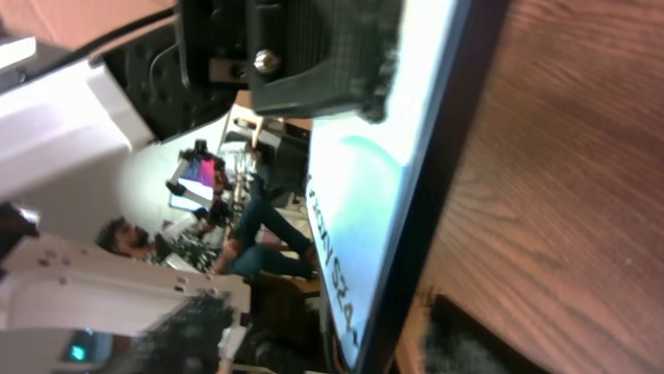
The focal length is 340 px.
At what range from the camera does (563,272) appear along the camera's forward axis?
0.223m

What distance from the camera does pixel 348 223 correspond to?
0.252ft

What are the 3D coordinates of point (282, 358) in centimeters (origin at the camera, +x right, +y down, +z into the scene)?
(-4.8, 16.5, 32.4)

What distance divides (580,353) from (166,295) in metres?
0.305

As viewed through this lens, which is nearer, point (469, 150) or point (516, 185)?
point (516, 185)

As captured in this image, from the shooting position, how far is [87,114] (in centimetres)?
19.2

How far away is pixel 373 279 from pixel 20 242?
328mm

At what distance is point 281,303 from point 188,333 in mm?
279

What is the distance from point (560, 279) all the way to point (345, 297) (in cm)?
21.1

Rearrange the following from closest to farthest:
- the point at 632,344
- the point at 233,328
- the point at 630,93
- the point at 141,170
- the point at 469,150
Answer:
the point at 632,344
the point at 630,93
the point at 233,328
the point at 469,150
the point at 141,170

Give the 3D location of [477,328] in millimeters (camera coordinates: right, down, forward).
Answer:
(30, 30, 71)

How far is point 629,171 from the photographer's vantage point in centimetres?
20.3

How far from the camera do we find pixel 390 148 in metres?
0.053

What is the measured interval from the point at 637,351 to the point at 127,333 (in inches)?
14.11

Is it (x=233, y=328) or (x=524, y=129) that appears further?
(x=233, y=328)

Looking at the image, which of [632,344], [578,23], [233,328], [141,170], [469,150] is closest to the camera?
[632,344]

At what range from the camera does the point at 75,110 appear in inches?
7.48

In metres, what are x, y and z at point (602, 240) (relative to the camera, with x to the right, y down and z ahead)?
(0.166, 0.033, 0.207)

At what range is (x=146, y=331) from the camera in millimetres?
291

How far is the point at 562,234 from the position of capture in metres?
0.230

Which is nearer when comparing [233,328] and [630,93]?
[630,93]

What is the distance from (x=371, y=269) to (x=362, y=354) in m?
0.020

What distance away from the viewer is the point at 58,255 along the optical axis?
0.890 ft
